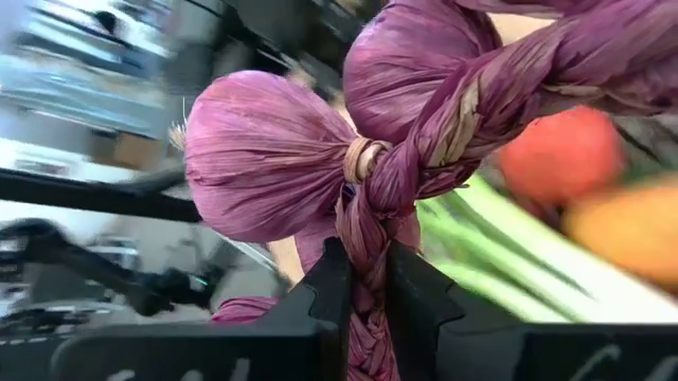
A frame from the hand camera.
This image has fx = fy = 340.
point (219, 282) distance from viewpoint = 78.9 cm
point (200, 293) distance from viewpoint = 77.5 cm
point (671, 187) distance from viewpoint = 19.3 cm
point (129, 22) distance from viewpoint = 338.4 cm
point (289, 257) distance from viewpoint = 60.9 cm
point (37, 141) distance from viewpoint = 369.8 cm
